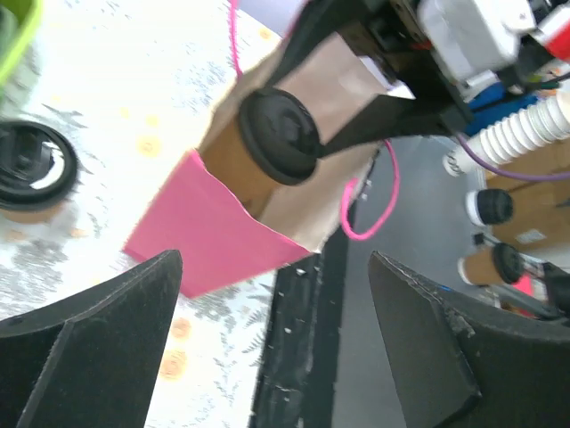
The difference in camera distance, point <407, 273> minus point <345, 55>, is -20 centimeters.
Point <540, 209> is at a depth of 191 centimeters.
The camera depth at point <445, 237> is 78 centimeters.
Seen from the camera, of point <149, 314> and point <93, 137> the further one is point <93, 137>.
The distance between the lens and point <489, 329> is 7 centimeters.
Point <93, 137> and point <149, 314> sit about 41 centimeters from each other.
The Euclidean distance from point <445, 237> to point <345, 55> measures 60 centimeters.
